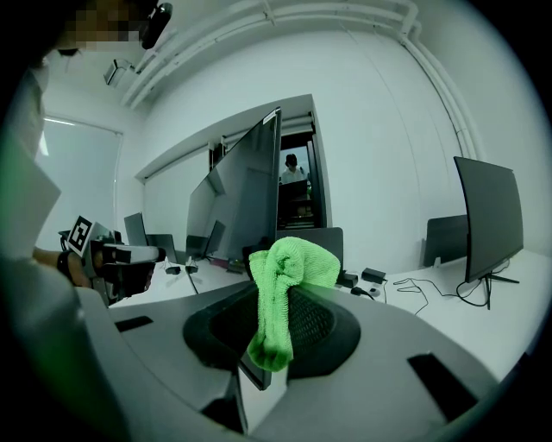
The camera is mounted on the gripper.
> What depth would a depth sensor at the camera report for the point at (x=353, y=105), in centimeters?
~53.4 cm.
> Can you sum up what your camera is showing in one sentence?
A bright green cloth hangs in the middle of a fisheye view of a white room with desks and black monitors, with a person at the left edge.
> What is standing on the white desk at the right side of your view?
A black monitor
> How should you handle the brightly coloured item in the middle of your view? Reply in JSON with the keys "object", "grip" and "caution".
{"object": "green cloth", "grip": "pinch a fold firmly", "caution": "keep loose ends from catching on nearby things"}
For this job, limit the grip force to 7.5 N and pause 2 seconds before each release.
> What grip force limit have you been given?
7.5 N
